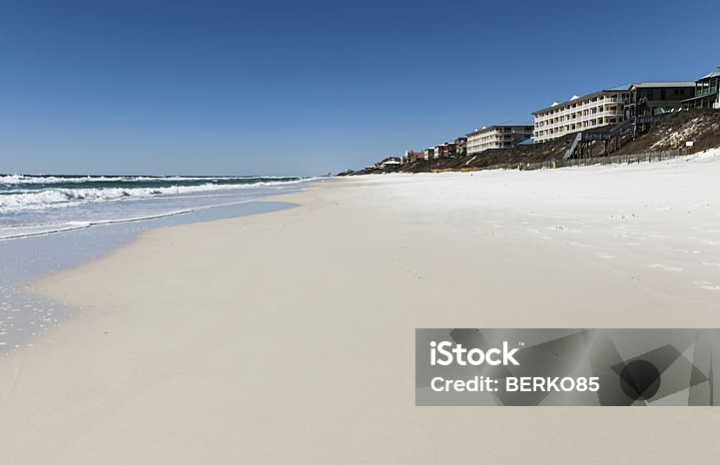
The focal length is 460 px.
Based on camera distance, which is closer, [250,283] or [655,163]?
[250,283]

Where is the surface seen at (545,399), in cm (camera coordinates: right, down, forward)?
(105, 97, 273)

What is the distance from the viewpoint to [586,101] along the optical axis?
8387 cm

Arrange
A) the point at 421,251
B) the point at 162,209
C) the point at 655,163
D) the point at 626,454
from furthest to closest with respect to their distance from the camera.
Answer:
the point at 655,163, the point at 162,209, the point at 421,251, the point at 626,454

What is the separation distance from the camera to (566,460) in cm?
213

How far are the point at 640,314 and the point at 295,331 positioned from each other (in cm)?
283

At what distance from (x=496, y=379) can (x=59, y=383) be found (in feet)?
9.18

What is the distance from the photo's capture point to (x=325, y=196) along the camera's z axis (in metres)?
31.0

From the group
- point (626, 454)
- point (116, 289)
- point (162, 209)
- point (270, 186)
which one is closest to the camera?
point (626, 454)

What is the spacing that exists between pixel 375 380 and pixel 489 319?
1.46 metres

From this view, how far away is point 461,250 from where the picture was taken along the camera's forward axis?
7.20m

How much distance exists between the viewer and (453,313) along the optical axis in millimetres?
4160

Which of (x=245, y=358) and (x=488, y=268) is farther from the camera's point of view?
(x=488, y=268)

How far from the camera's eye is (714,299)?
436cm

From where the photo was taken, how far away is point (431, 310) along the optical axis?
14.0 ft

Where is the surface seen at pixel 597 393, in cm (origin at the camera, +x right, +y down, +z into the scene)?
(137, 95, 281)

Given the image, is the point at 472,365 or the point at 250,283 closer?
the point at 472,365

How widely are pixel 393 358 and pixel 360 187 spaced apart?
45.0 meters

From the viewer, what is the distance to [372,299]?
4.68 metres

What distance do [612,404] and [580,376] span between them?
1.02 feet

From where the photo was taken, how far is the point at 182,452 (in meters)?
2.09

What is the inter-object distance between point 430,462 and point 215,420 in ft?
3.72

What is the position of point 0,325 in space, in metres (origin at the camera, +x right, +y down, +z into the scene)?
(-3.25, 0.84, 3.86)
